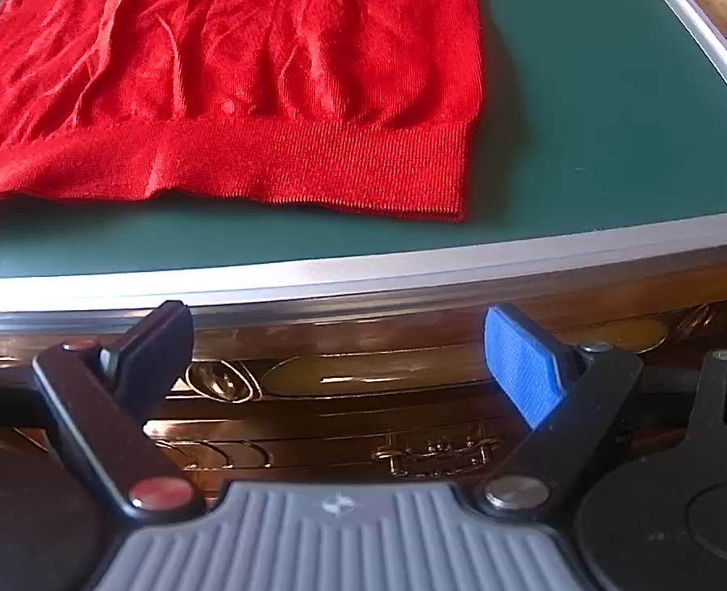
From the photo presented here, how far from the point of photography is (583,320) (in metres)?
0.225

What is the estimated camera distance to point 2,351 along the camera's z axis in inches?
8.12

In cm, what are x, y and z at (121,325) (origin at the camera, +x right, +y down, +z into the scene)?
(-8.4, 1.3, 20.1)

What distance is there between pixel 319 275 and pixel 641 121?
0.158 m

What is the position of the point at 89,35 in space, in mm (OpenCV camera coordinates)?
(-151, -137, 285)

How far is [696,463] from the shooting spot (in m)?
0.063

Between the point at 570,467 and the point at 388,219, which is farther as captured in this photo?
the point at 388,219

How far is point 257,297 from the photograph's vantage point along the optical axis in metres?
0.199

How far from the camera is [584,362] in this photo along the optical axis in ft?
0.322

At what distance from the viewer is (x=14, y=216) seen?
0.731ft

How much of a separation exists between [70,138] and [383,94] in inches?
5.40

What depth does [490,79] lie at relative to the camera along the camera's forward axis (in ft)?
0.838

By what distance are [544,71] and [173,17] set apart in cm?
19.2

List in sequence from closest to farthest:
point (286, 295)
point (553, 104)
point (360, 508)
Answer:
1. point (360, 508)
2. point (286, 295)
3. point (553, 104)

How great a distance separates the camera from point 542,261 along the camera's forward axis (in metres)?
0.203

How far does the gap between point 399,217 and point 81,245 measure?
121 millimetres

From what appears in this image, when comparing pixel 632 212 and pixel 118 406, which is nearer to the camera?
pixel 118 406

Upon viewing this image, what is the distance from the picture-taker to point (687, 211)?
215 millimetres

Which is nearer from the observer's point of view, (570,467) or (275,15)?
(570,467)

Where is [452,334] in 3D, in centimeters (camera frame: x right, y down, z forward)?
(3.2, 1.5, 22.1)

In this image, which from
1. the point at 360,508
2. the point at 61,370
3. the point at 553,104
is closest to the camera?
the point at 360,508

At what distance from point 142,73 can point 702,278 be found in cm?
26.5
